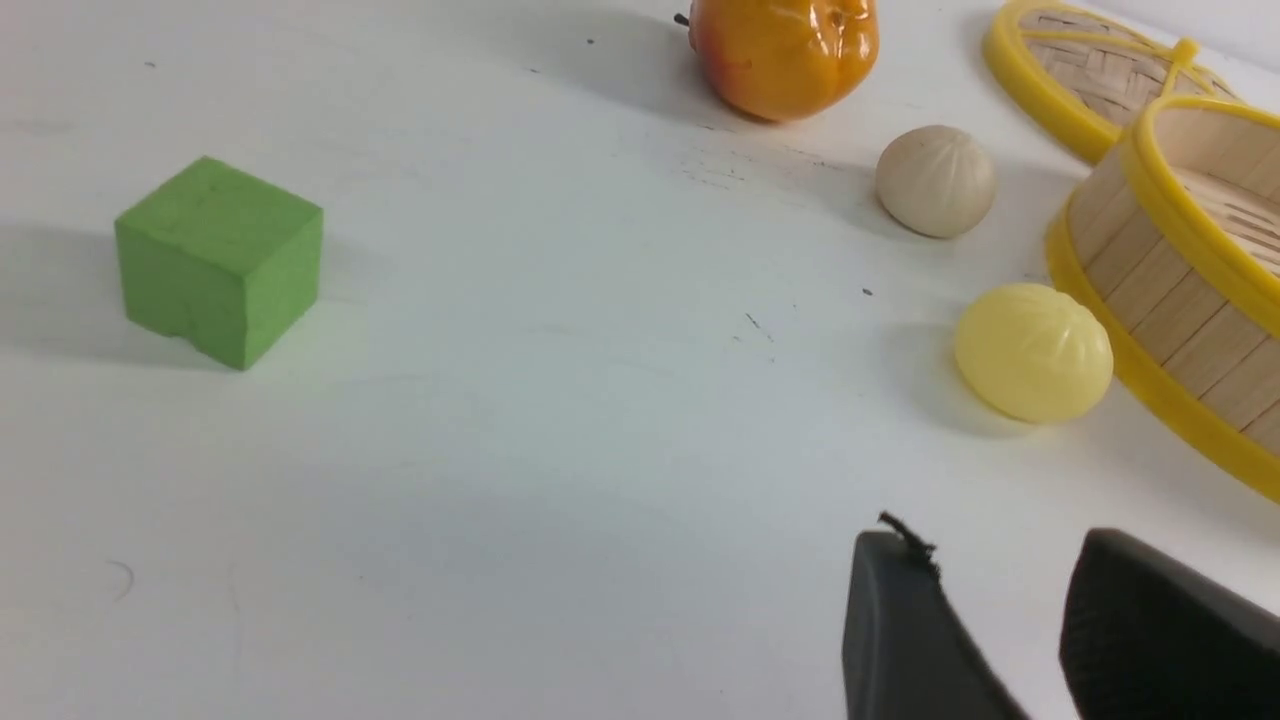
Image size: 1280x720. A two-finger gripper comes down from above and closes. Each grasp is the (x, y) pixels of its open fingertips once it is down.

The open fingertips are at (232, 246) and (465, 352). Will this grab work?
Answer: No

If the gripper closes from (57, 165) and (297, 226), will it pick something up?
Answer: No

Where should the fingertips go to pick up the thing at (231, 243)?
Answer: [[110, 223], [287, 401]]

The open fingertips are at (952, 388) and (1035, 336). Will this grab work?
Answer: Yes

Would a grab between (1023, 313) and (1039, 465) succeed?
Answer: Yes

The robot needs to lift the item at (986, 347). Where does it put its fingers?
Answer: [[925, 357], [1111, 417]]

